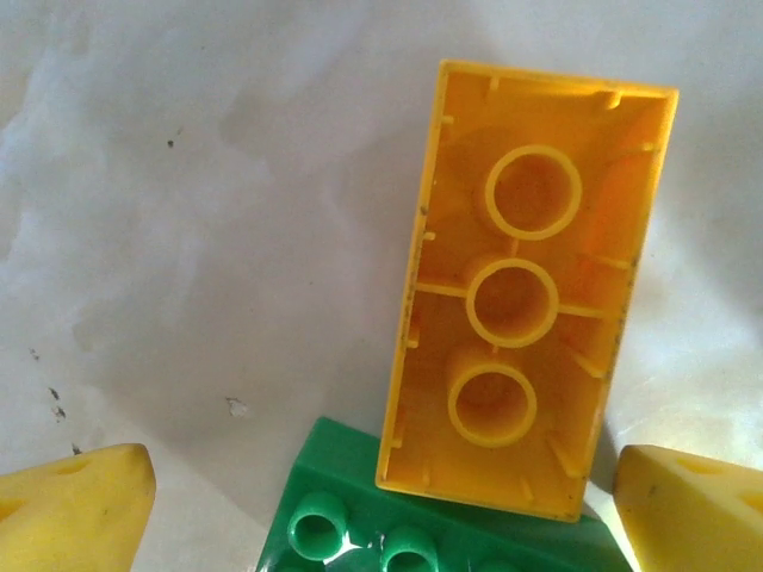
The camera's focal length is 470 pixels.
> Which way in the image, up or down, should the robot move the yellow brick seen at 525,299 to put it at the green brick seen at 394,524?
down
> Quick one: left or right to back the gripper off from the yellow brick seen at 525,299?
left
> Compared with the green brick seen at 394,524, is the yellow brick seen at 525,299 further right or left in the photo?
right
